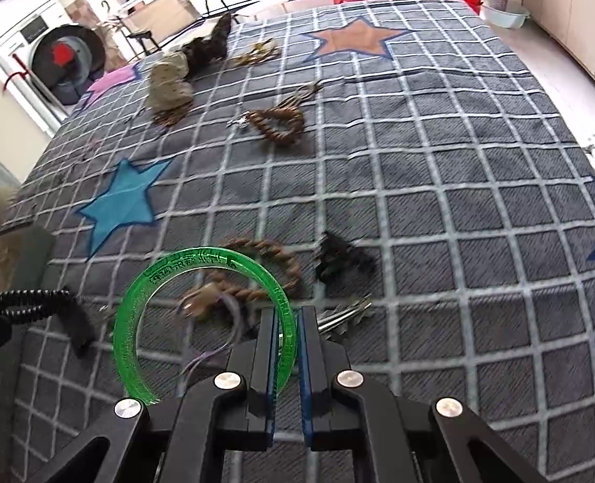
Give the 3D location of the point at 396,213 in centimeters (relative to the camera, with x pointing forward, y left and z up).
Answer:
(21.0, -6.7, 1.9)

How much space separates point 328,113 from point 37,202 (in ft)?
1.377

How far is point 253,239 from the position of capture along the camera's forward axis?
227 millimetres

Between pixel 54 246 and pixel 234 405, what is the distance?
341mm

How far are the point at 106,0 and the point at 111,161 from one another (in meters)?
1.972

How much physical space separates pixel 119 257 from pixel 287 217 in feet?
0.501

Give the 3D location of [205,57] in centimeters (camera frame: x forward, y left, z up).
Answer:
(38.8, 12.7, 25.9)

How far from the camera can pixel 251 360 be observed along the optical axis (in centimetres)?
8.6

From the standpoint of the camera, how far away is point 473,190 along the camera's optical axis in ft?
0.665

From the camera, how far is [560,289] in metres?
0.151

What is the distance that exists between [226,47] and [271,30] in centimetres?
8.8

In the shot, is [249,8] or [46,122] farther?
[249,8]

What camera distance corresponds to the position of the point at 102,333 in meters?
0.215

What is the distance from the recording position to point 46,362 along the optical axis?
21.4 centimetres

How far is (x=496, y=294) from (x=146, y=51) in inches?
70.05

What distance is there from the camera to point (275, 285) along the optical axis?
129 millimetres

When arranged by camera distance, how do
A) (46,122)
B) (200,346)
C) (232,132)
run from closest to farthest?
(200,346) < (232,132) < (46,122)

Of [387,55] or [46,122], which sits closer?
[387,55]

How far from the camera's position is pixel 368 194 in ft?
0.730

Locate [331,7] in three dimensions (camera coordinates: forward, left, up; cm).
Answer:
(43.1, -6.0, 38.5)

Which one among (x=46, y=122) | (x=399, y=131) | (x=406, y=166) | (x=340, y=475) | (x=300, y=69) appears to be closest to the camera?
(x=340, y=475)

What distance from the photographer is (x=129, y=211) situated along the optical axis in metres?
0.278
